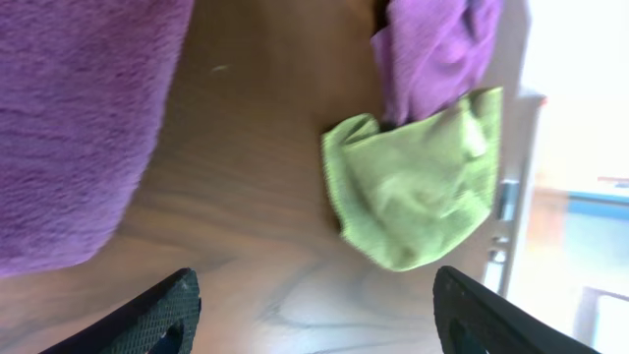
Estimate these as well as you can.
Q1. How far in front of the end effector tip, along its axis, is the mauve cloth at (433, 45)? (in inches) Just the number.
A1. 6.5

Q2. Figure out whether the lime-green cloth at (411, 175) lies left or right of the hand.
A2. right

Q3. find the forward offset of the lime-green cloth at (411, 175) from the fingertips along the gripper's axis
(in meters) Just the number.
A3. 0.149

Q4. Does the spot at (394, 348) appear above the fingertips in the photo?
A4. no

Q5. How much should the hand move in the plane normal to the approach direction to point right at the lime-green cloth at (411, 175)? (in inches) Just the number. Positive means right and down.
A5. (2.9, 1.1)

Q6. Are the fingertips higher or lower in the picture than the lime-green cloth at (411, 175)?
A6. lower

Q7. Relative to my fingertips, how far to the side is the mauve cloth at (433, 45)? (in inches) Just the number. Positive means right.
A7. 3.3

